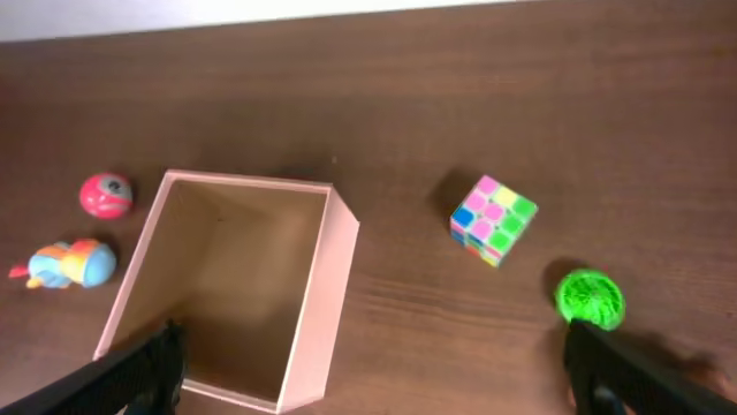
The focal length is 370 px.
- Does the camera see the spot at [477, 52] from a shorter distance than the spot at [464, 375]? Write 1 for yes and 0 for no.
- 0
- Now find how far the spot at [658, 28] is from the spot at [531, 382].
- About 0.427 m apart.
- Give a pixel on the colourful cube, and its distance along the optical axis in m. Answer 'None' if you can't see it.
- [493, 217], 0.341 m
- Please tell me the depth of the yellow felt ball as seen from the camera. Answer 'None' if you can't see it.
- None
